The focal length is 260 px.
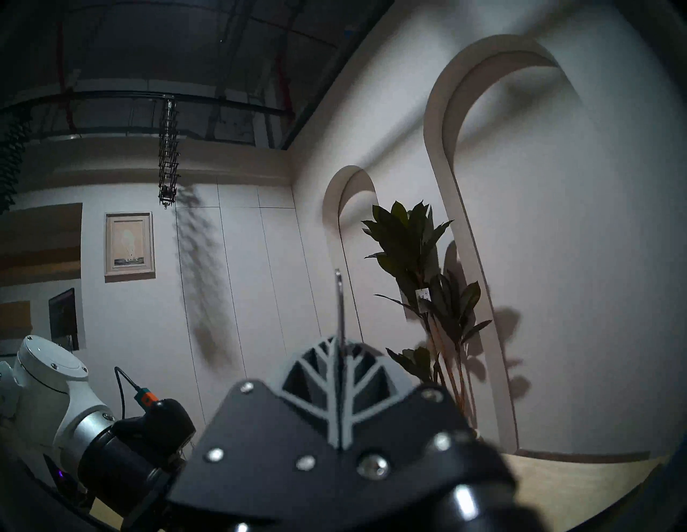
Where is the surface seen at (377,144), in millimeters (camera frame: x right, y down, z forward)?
(269, -872, 1817)

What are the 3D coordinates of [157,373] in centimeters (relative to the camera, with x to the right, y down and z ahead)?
(-145.6, 85.6, 189.6)

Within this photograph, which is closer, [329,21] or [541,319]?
[541,319]

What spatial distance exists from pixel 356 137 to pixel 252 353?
2.059m

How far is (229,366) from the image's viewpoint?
2201mm

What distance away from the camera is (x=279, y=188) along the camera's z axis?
9.487ft

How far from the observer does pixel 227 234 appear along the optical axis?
2466 mm

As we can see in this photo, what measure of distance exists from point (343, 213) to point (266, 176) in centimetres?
101.5

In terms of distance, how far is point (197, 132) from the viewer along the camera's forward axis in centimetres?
385.1

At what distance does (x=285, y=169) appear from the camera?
2987mm

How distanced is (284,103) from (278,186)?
1598 mm

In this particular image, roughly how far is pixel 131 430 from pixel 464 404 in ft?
5.296

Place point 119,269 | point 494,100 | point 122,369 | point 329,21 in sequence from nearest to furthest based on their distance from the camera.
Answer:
point 494,100 → point 122,369 → point 119,269 → point 329,21

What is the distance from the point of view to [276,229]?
2.752m

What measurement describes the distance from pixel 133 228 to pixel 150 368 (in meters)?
1.174

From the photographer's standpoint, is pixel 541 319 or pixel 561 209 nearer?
pixel 561 209

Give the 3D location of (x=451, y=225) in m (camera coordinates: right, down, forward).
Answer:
(0.612, -0.222, 1.405)

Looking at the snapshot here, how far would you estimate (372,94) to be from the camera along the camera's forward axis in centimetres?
181.4

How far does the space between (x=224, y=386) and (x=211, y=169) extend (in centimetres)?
207.3

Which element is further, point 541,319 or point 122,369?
point 122,369

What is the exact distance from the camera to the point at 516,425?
129.8 centimetres

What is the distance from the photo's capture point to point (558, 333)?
44.48 inches

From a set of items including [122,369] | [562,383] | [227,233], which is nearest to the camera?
[562,383]
